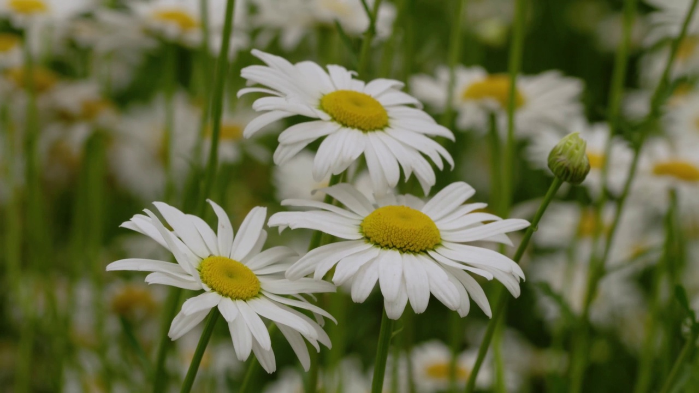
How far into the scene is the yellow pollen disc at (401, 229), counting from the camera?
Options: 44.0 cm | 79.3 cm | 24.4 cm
24.4 cm

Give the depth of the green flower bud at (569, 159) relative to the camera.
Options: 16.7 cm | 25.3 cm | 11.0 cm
25.3 cm

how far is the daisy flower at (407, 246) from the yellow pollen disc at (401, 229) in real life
0.4 cm

